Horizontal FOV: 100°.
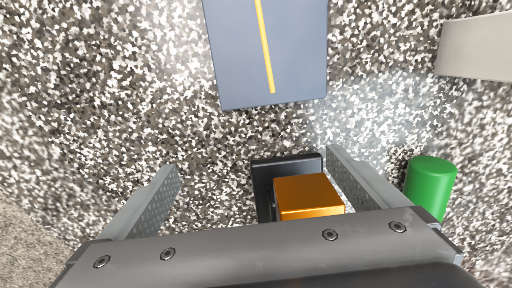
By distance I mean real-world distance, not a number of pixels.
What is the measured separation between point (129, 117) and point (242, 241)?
0.27m

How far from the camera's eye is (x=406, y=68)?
0.27 m

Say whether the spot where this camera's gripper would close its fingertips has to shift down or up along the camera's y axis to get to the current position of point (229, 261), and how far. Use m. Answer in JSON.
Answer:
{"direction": "down", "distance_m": 0.017}

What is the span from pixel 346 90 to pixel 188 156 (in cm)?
22.6

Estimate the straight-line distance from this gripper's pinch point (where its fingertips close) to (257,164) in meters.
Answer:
0.13

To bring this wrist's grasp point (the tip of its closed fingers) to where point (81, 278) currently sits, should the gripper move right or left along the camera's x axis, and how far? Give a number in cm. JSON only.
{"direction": "left", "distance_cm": 4.7}

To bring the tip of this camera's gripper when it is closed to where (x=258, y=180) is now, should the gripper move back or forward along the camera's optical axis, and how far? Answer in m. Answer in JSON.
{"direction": "forward", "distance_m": 0.135}

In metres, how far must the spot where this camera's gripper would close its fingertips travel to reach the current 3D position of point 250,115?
0.13

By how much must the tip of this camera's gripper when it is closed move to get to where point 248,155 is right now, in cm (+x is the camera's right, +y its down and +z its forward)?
(-0.7, 0.0, 14.0)

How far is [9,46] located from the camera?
0.24m

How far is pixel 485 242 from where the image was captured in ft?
1.26

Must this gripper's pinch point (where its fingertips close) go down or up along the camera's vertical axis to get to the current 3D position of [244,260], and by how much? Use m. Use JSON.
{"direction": "down", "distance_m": 0.017}

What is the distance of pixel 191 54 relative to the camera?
0.25 meters

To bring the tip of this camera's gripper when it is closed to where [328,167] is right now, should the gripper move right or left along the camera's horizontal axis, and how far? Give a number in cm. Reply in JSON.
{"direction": "right", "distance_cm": 5.5}

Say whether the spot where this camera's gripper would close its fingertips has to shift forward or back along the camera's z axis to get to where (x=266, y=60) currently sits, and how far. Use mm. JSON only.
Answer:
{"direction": "forward", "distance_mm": 81}

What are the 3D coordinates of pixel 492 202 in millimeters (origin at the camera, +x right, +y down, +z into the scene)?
(383, 95, 351)

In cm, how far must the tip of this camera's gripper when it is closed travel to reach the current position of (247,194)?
17.5

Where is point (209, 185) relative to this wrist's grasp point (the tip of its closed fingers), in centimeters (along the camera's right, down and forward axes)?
(-6.5, 4.5, 15.6)

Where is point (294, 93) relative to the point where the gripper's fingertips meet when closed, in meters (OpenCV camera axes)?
(0.049, -0.077, 0.097)

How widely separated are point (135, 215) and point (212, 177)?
20.7 centimetres
